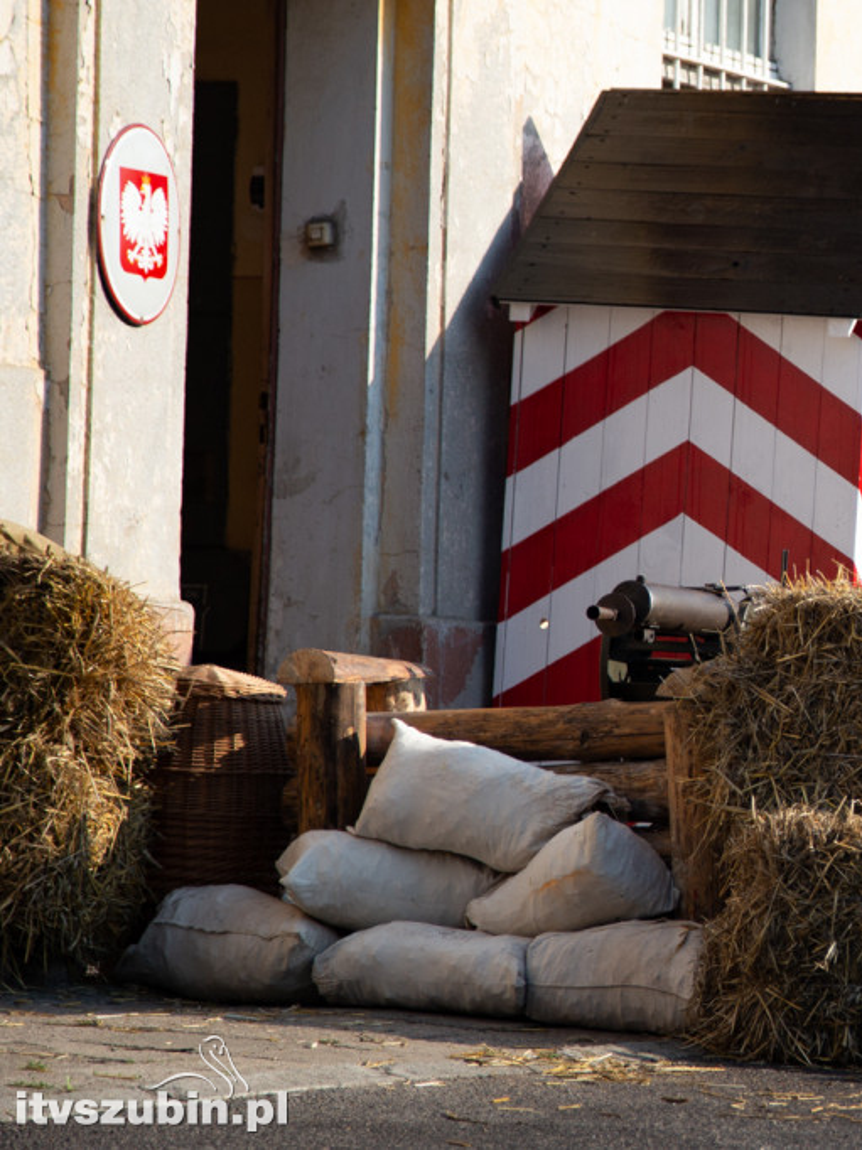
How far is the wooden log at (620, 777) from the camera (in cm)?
1182.0
